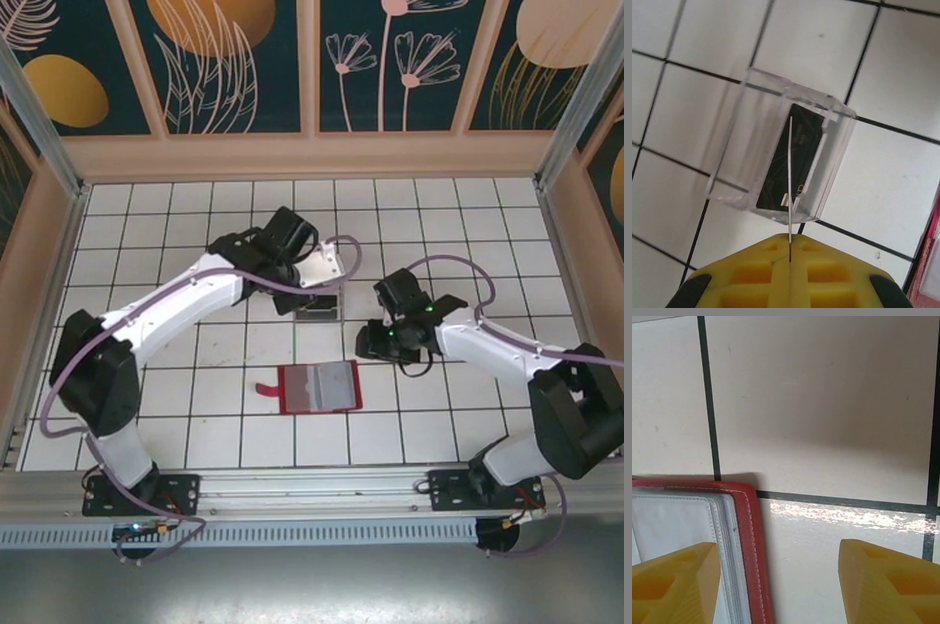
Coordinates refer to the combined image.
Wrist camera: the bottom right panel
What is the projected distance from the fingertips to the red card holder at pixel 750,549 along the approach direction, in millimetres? 42 millimetres
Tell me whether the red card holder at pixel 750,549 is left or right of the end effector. left
